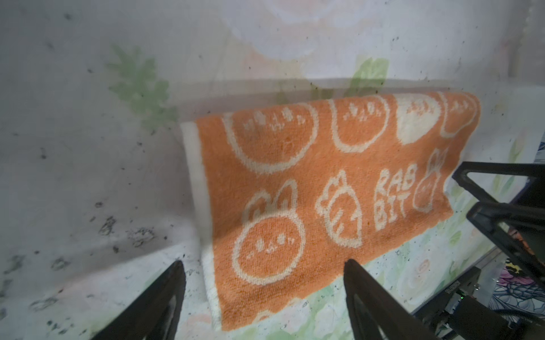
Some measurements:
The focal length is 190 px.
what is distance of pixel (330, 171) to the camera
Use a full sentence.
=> Measured from the camera, pixel (330, 171) is 12.0 centimeters away.
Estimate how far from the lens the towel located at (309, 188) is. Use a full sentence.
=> The camera is separated from the towel located at (309, 188) by 11.6 centimeters.
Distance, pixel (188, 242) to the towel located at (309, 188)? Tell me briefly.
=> Straight-line distance, pixel (188, 242) to the towel located at (309, 188): 7.8 centimeters.
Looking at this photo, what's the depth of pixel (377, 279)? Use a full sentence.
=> The z-distance from the camera to pixel (377, 279) is 22.1 centimeters.
